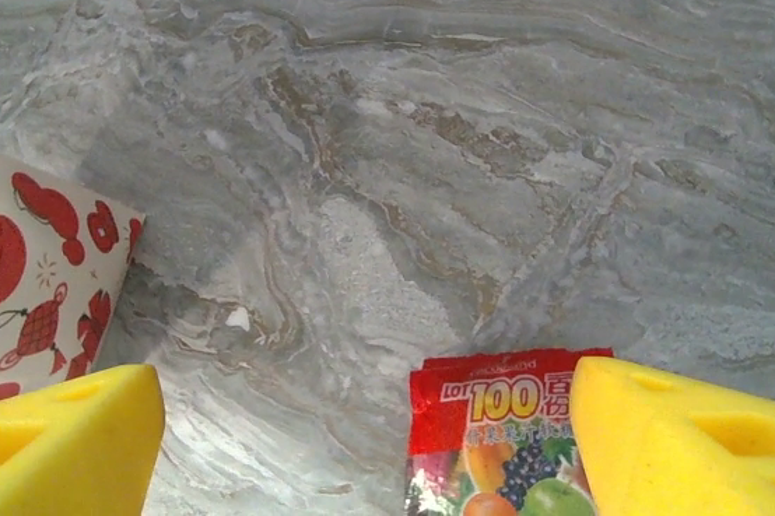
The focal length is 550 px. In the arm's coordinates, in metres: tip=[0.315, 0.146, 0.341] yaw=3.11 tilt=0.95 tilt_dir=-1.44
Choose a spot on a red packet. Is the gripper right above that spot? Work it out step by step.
Red packet: pixel (500, 424)
Going straight down, the gripper lands at: (467, 445)
Error right in the image ≈ 0.021 m
Error up in the image ≈ 0.011 m
Image right, in the arm's axes = (cos(yaw), sin(yaw)) = (cos(3.11), sin(3.11)) = (-1.000, 0.032)
Image up, in the arm's axes = (-sin(yaw), cos(yaw)) = (-0.032, -1.000)
Move = error right × image right + error up × image up = 0.021 × (-1.000, 0.032) + 0.011 × (-0.032, -1.000) = (-0.021, -0.010) m
Target = tip + move = (0.315, 0.146) + (-0.021, -0.010) = (0.294, 0.136) m
Distance to move = √((-0.021)² + (-0.010)²) = 0.023 m
Lined up (within 0.02 m)? 0.023 ≥ 0.02, so no
